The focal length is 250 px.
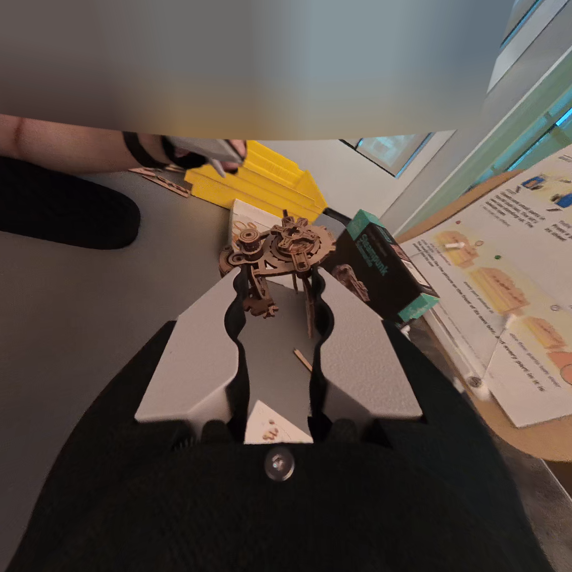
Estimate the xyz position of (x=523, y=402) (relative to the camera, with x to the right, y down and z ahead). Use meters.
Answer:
(0.239, 0.116, 0.253)

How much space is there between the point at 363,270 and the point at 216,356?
333mm

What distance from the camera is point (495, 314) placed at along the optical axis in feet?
1.004

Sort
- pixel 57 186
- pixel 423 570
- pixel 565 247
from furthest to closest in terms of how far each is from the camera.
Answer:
pixel 57 186, pixel 565 247, pixel 423 570

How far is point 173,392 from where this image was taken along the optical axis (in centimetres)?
6.7

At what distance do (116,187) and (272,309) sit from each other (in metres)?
0.416

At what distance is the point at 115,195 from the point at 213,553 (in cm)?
44.4

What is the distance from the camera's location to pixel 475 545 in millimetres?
40

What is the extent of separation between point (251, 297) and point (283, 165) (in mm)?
629

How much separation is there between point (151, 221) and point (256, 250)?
1.077 ft

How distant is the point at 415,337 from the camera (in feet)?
2.051

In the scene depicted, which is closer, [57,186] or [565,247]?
[565,247]

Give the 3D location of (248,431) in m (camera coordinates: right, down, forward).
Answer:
(-0.038, 0.147, 0.255)

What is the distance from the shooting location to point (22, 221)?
275 millimetres

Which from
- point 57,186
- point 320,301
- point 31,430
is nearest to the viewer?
point 320,301

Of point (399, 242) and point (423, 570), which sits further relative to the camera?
point (399, 242)

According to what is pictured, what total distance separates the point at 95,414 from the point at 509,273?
41.9cm

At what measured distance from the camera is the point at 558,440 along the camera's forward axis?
0.231 metres

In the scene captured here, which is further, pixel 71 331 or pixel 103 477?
pixel 71 331

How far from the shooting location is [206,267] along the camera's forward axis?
1.281ft

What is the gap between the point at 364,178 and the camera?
311.2 centimetres

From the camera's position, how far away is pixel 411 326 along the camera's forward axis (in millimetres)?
606

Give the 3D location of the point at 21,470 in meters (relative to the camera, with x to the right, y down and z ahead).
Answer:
(-0.178, 0.124, 0.168)
